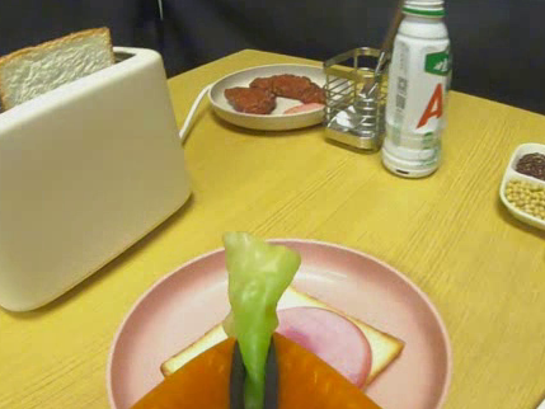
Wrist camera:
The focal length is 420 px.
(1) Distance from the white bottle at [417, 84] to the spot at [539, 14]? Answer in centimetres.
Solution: 38.9 cm.
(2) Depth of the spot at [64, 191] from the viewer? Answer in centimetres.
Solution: 27.5 cm.
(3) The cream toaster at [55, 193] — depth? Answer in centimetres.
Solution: 27.0 cm.
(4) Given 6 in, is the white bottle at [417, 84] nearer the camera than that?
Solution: No.
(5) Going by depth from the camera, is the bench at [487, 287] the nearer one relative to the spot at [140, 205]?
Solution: Yes.
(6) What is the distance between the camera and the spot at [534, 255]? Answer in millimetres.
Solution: 302 mm.
